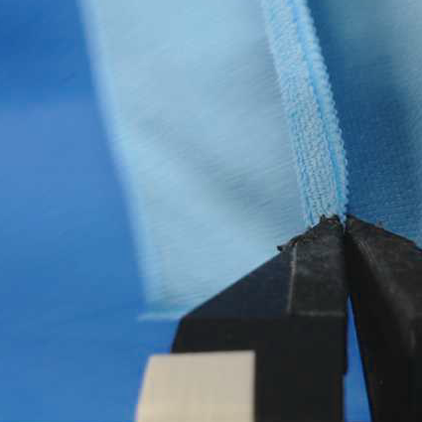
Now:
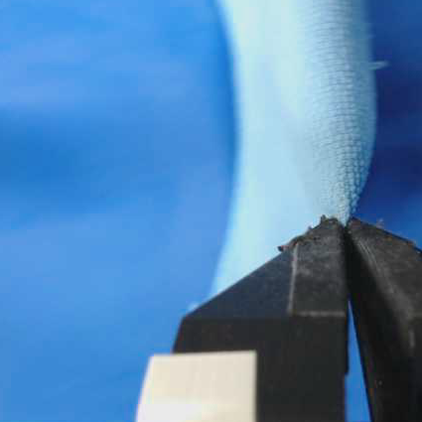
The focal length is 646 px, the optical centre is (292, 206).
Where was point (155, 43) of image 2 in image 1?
out of view
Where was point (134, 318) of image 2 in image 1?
[112, 237]
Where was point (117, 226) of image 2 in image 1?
[90, 113]
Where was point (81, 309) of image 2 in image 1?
[45, 223]
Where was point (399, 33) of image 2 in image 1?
out of view
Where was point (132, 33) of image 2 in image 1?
out of view
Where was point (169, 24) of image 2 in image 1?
out of view
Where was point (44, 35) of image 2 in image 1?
out of view
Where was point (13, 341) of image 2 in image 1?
out of view
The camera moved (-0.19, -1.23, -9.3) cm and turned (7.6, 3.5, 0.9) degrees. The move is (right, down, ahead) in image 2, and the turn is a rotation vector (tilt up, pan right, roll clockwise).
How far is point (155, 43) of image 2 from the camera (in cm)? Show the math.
In image 1: out of view, so can't triangulate
Depth by eye ≈ 35.9 cm
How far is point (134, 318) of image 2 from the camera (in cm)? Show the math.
In image 1: (112, 237)
Lens distortion: small
With the camera's turn undone = (112, 237) rotated by (-7.6, -3.5, -0.9) degrees = (67, 329)
Disparity in x = 67 − 134 = -67 px
Pixels from centre = 67 − 292 = -225 px
Depth = (focal length × move right − pixels from centre × move ahead) ÷ disparity = (646 × (-0.19) − (-225) × (-9.3)) ÷ (-67) = (-122.74 − 2092.5) ÷ (-67) = -2215.24 ÷ (-67) = 33.1 cm
